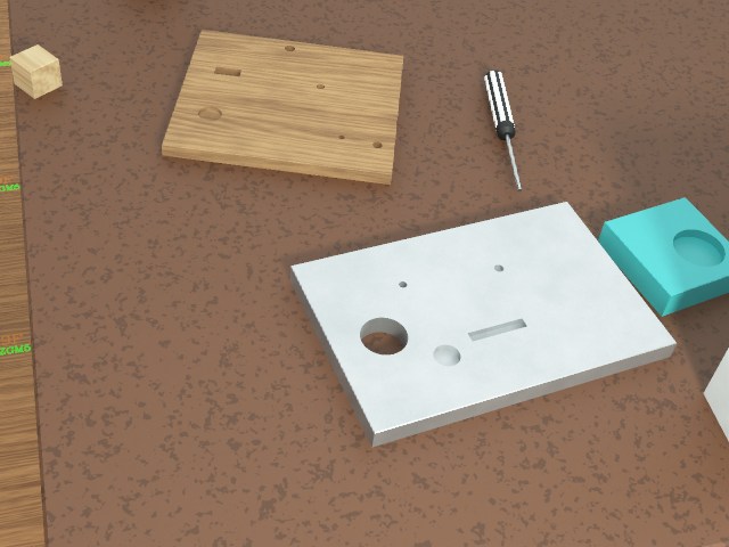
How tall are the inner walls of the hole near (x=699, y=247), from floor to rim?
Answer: 0.7 centimetres
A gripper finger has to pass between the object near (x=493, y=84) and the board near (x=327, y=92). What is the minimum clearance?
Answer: 6.4 centimetres
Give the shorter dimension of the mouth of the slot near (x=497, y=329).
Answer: 0.7 centimetres
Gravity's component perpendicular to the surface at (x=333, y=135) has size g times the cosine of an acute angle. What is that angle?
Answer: 1 deg
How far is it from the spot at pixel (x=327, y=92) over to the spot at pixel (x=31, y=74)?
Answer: 21.1 centimetres
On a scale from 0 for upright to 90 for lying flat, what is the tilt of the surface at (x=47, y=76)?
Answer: 0 deg
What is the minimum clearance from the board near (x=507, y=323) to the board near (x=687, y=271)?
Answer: 0.9 centimetres
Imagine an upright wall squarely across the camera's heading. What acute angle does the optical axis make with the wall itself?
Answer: 44 deg
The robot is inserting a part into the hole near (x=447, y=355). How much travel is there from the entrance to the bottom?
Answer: 0.5 centimetres
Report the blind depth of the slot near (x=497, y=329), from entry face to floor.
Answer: 0.4 centimetres
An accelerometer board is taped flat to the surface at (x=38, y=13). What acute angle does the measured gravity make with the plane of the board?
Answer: 90 deg
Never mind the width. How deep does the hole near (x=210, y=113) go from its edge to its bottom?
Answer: 0.3 centimetres
